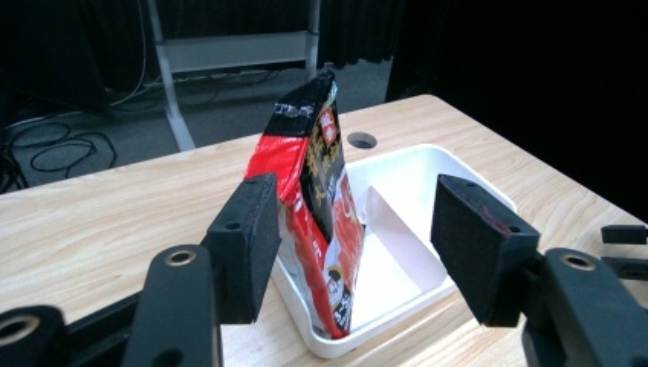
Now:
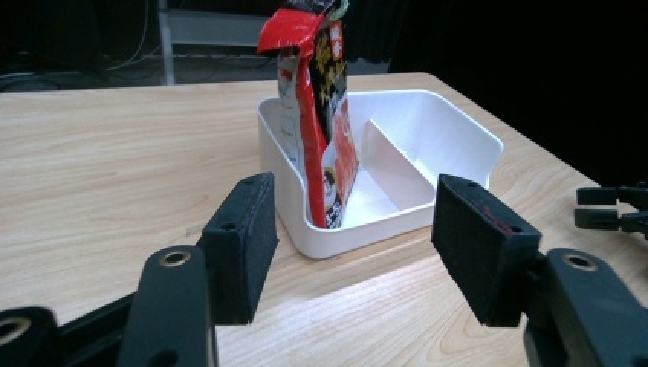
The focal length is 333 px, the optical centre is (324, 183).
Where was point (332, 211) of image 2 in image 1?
[341, 306]
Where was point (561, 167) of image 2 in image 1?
[581, 193]
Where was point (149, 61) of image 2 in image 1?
[152, 90]
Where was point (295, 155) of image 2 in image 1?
[295, 271]
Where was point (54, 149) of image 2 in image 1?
[57, 255]
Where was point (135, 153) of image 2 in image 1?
[138, 247]
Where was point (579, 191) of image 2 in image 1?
[605, 230]
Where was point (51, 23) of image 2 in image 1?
[54, 69]
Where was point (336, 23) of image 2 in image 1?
[326, 111]
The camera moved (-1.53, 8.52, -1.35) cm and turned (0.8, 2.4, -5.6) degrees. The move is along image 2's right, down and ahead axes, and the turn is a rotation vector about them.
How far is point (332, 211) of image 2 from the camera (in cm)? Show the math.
In image 1: (341, 306)
Lens distortion: small
Without the rotation = (341, 306) rotated by (-0.8, -2.4, 5.6) degrees = (315, 312)
Shift in y = 312 − 211 = 101 px
Pixels from centre = 312 − 183 = 129 px
Depth = (focal length × move down − pixels from centre × move ahead) ÷ shift = (333 × 8.52 − 129 × (-1.35)) ÷ 101 = (2837.16 − (-174.15)) ÷ 101 = 3011.31 ÷ 101 = 29.8 cm
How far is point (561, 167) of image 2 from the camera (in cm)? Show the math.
In image 1: (581, 193)
Lens distortion: small
Without the rotation = (581, 193) rotated by (-0.8, -2.4, 5.6) degrees = (557, 221)
Shift in y = 221 − 167 = 54 px
Pixels from centre = 221 − 183 = 38 px
Depth = (focal length × move down − pixels from centre × move ahead) ÷ shift = (333 × 8.52 − 38 × (-1.35)) ÷ 54 = (2837.16 − (-51.3)) ÷ 54 = 2888.46 ÷ 54 = 53.5 cm
